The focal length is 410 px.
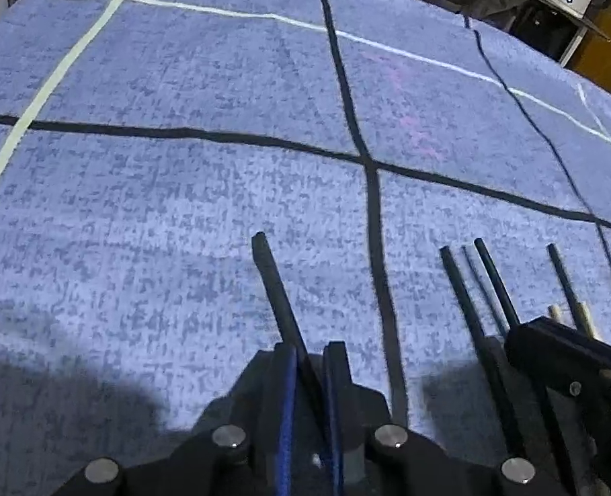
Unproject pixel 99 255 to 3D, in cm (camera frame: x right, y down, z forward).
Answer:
(-7.0, 0.2, 13.0)

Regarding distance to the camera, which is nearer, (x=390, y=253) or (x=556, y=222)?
(x=390, y=253)

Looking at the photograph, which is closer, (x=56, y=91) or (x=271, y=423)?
(x=271, y=423)

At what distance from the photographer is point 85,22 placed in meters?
0.213

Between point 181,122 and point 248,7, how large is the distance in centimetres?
15.6

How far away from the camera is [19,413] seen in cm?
9.3

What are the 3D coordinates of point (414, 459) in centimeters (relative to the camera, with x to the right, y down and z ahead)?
(2.1, 4.1, 7.1)

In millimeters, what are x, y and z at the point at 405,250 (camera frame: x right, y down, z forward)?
(42, 1, 169)

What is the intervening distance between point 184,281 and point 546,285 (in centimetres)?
16.8

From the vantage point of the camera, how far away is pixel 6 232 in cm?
12.2

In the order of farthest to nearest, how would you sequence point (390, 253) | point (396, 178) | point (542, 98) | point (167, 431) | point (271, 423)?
point (542, 98) → point (396, 178) → point (390, 253) → point (167, 431) → point (271, 423)

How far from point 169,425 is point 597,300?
0.218m

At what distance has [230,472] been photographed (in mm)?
72

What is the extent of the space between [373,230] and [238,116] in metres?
0.084

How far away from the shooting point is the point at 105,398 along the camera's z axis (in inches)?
4.12

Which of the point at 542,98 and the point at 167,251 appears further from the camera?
the point at 542,98

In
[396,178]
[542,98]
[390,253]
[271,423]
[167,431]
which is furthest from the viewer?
[542,98]

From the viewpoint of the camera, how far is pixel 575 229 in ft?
0.702

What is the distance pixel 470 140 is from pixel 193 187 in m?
0.173

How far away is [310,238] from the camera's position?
0.522 feet

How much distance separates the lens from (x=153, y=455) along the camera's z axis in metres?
0.100

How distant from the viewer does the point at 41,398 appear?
0.320 ft

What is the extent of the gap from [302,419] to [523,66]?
424 millimetres
